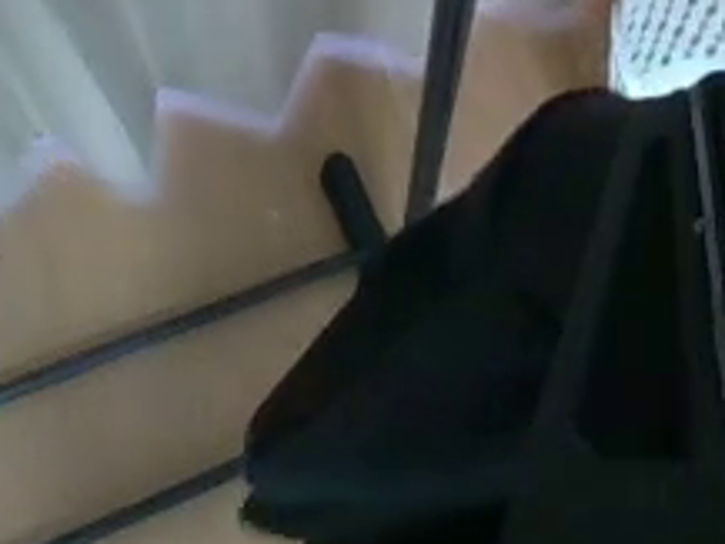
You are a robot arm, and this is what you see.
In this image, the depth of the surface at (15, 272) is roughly 1297 mm.
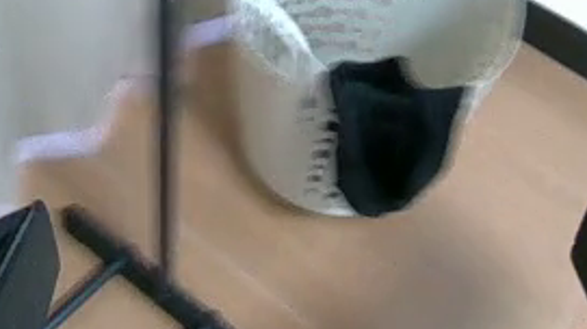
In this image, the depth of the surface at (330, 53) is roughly 1259 mm.
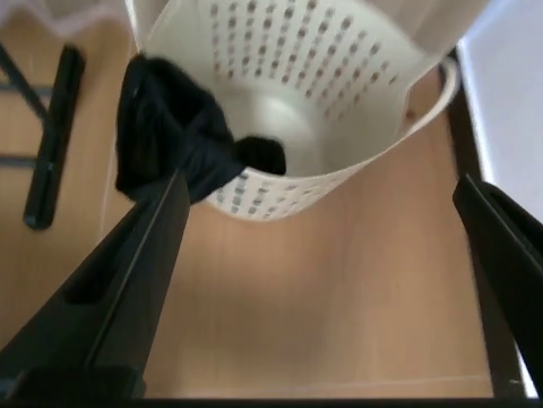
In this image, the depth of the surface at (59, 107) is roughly 761 mm.
